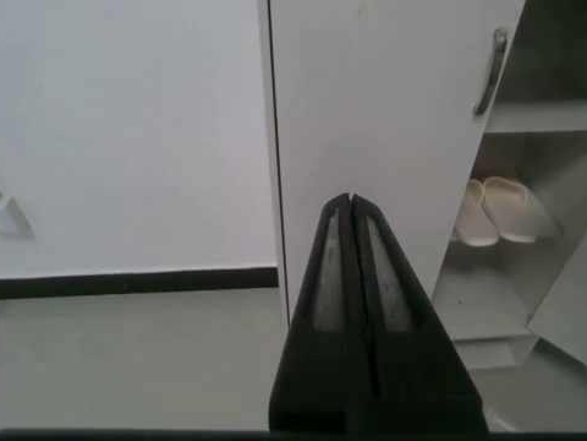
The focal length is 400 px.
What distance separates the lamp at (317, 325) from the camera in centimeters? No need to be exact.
lamp not found

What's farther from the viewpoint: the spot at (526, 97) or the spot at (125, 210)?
the spot at (125, 210)

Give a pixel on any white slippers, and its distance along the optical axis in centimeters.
(503, 211), 60 centimetres

